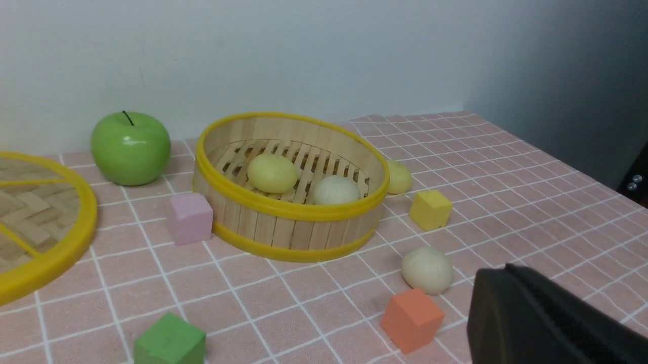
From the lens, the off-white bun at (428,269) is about 445 millimetres away.
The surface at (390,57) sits 739 millimetres from the camera.
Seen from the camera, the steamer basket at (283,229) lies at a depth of 436 millimetres.
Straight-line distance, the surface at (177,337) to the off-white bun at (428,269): 243 millimetres.
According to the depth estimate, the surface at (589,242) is 621 millimetres from the camera.
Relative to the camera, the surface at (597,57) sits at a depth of 1172 millimetres.
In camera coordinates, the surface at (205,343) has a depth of 318 millimetres.
